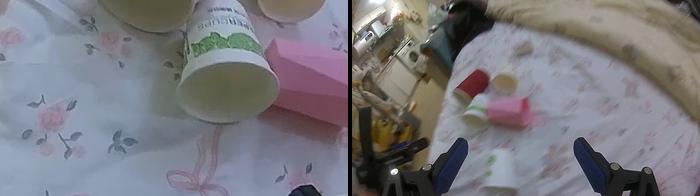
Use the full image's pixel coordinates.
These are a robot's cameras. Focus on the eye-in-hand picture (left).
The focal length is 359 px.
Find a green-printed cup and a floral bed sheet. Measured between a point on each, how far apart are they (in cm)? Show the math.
Green-printed cup: at (224, 65), depth ~ 22.8 cm
Floral bed sheet: at (131, 152), depth ~ 25.9 cm
Offset in the image plane ~ 8.6 cm
Depth offset = 25.9 - 22.8 = 3.1 cm
Distance = sqrt(offset in the image plane**2 + depth offset**2) = sqrt(8.6**2 + 3.1**2) = 9.1 cm
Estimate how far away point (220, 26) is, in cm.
25.0
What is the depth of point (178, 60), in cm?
30.3
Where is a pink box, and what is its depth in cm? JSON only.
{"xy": [329, 83], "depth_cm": 24.6}
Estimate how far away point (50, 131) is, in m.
0.257
